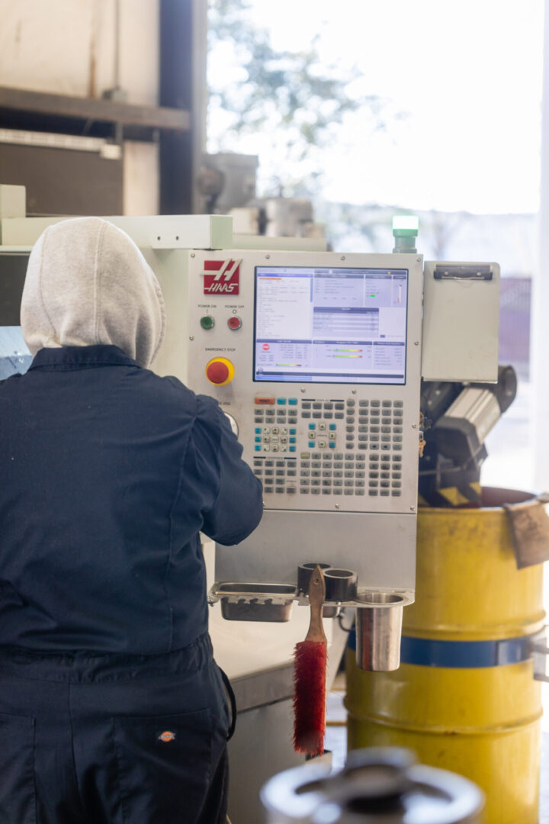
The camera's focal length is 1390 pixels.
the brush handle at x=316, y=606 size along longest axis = 15 cm
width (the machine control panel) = 43 cm
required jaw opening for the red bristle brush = 6 cm
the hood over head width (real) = 26 cm
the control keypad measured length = 30 cm
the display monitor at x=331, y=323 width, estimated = 30 cm
